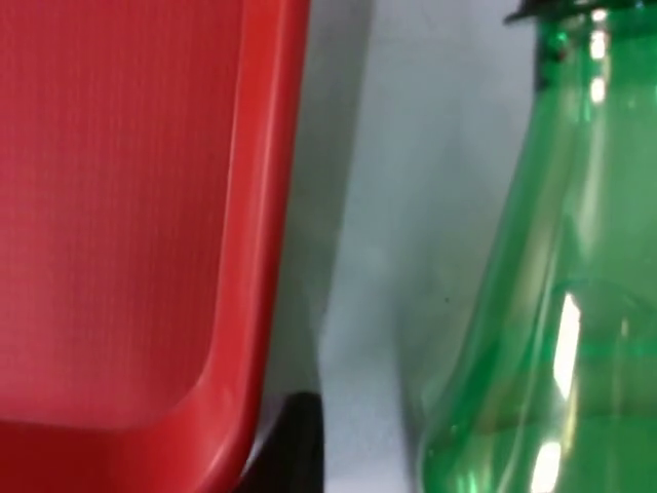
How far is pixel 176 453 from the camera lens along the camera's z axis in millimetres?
111

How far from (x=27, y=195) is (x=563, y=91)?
0.086 meters

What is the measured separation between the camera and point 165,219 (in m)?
0.104

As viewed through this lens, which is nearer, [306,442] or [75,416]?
[306,442]

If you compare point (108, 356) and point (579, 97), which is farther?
point (108, 356)

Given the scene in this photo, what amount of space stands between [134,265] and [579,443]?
77 mm

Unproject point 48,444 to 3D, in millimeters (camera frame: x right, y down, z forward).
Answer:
(-51, 33, 116)

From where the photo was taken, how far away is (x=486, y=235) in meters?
0.107

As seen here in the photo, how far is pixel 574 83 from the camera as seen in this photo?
9.0 centimetres

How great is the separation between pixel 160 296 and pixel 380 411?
0.145 feet

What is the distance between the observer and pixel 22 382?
0.114 meters

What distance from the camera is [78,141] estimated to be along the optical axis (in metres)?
0.102

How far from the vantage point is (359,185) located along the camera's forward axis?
0.104 meters

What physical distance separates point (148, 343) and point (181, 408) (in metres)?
0.013

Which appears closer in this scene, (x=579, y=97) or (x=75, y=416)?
(x=579, y=97)

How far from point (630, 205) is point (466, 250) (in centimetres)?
2.6

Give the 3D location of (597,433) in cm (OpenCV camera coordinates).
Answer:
(4.1, 2.6, 9.6)

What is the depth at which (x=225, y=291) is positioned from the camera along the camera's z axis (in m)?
0.106

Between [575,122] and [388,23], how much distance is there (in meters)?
0.032

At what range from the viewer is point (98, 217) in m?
0.106

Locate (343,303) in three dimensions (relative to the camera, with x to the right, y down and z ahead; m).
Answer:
(0.003, 0.007, 0.109)
